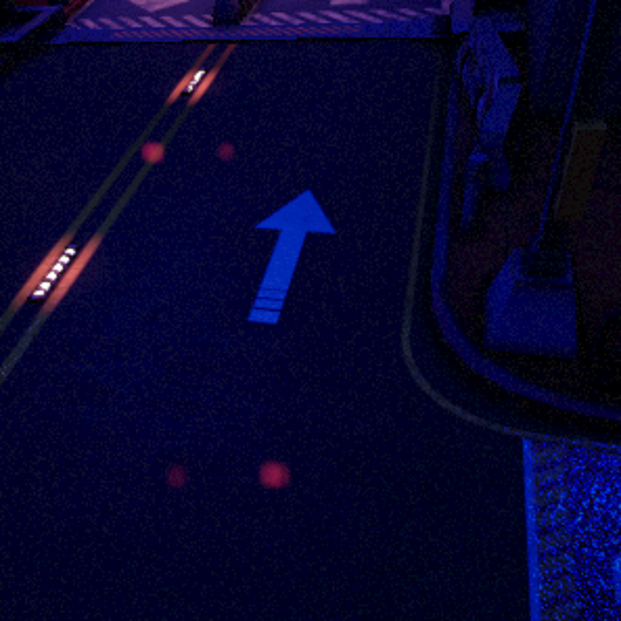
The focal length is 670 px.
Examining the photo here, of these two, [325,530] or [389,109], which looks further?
[389,109]

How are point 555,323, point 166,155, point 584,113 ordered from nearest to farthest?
point 584,113 < point 555,323 < point 166,155

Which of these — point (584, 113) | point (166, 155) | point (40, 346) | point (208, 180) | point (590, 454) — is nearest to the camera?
point (584, 113)

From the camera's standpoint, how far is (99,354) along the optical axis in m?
7.63

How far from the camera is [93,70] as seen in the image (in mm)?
14170

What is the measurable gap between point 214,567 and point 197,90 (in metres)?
9.91

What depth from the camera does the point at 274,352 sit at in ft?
25.0

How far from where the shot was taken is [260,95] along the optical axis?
12685mm

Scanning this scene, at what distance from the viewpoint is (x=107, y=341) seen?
25.5ft

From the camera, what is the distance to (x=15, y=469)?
6.44 m

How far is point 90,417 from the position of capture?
694 centimetres

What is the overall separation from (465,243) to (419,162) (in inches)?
94.0

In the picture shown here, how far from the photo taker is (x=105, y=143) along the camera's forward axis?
37.9 feet

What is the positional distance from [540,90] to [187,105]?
610cm

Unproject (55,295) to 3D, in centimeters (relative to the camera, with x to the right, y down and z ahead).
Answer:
(-341, -20, 844)

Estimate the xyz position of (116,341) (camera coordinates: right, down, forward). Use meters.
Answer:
(-2.37, 0.37, 7.78)

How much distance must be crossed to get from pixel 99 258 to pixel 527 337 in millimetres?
5517

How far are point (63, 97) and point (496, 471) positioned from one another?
1123 centimetres

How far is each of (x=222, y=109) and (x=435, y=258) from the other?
19.2 ft

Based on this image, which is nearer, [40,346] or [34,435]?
[34,435]

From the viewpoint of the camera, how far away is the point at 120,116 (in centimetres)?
1236

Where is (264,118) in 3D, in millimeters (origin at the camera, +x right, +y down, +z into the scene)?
(-903, -3477, 11959)
